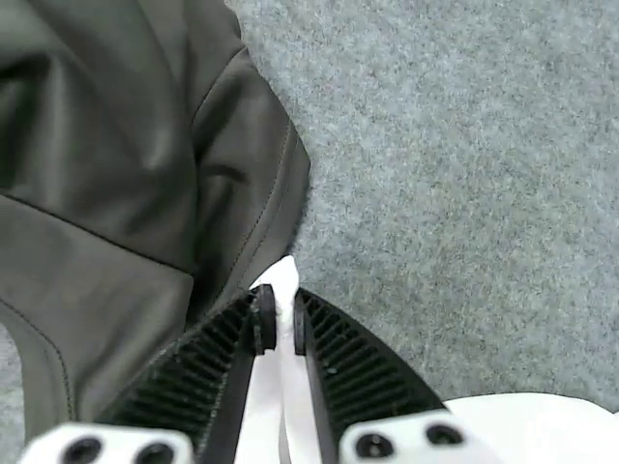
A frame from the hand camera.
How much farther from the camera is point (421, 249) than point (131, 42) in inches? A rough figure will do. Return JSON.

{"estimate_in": 3}

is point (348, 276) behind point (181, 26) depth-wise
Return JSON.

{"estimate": true}

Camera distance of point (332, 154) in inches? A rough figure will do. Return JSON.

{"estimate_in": 9}

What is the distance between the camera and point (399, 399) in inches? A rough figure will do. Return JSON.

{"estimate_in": 3}

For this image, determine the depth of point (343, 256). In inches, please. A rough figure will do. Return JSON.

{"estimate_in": 8}

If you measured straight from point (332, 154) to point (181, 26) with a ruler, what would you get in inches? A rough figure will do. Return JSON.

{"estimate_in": 4}

